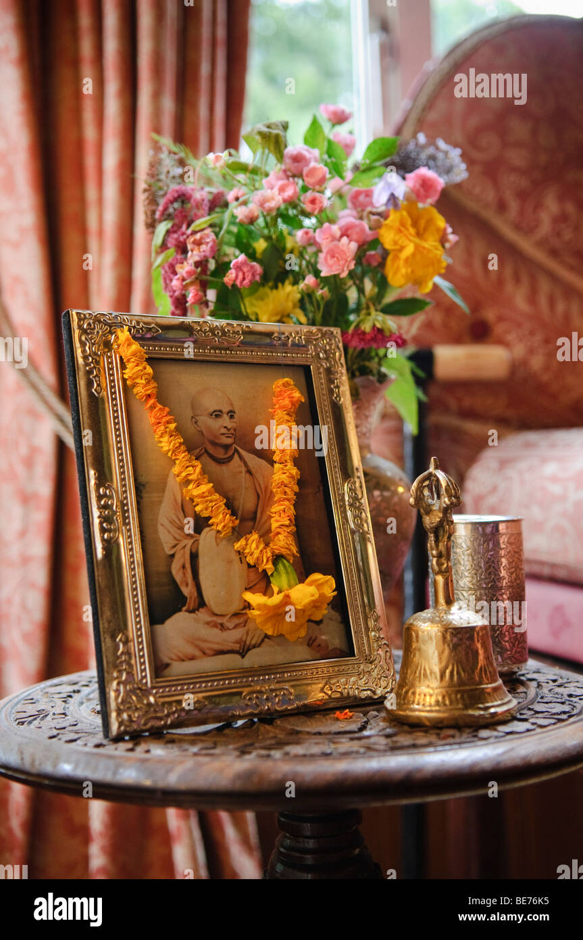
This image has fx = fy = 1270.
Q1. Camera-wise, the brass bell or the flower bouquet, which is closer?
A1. brass bell

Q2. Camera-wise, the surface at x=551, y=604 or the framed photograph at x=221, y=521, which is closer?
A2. framed photograph at x=221, y=521

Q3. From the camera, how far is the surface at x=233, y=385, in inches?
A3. 32.1

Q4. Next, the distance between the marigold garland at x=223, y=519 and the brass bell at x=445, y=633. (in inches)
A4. 6.0

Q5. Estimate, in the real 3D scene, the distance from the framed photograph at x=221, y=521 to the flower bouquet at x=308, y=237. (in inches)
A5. 8.9

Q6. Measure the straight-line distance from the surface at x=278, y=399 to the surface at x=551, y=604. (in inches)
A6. 19.8

